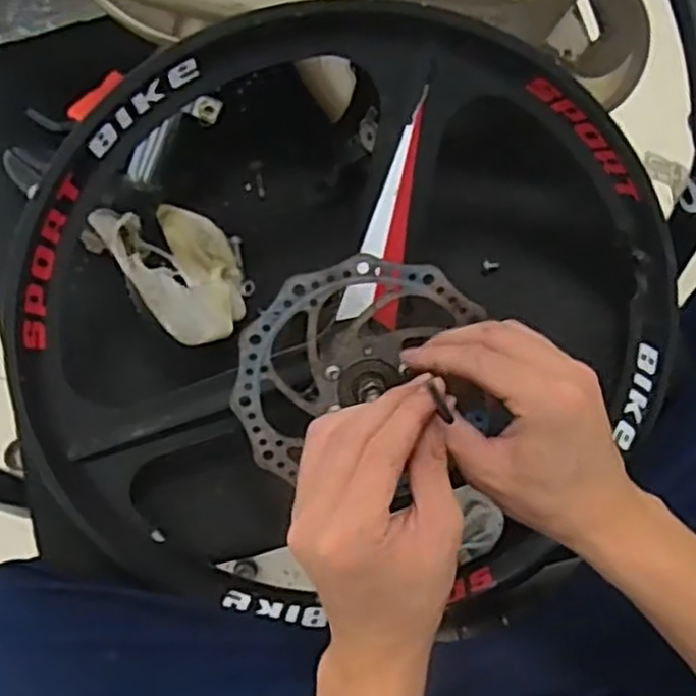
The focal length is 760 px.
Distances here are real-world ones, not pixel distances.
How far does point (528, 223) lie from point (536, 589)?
280 millimetres

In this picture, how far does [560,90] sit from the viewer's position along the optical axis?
1.431 ft

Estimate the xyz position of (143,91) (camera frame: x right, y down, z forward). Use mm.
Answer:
(-110, -138, 416)

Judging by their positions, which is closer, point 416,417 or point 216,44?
point 416,417

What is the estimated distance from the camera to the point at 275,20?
0.409 metres

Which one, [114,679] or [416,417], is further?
[114,679]

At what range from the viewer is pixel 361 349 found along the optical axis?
0.431m

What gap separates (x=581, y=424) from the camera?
349 millimetres

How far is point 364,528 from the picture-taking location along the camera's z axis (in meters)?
0.318

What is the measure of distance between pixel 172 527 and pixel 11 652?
0.122m

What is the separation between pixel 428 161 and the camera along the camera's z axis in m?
0.450

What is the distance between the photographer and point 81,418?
0.487 m

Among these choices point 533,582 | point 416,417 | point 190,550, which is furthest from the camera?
point 533,582

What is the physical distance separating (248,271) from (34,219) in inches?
7.00

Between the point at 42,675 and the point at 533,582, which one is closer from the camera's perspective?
the point at 42,675

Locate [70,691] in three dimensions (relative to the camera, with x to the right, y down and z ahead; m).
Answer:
(-0.168, 0.209, 0.472)

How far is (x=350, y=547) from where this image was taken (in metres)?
0.319

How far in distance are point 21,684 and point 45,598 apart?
5.1cm

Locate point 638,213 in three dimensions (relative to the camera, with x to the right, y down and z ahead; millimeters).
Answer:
(182, -84, 465)

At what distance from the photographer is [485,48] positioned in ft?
1.401

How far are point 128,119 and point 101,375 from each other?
0.220 m

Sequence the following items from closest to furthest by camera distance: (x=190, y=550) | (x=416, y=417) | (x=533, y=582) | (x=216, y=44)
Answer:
(x=416, y=417)
(x=216, y=44)
(x=190, y=550)
(x=533, y=582)

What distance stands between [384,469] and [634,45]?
34.9 cm
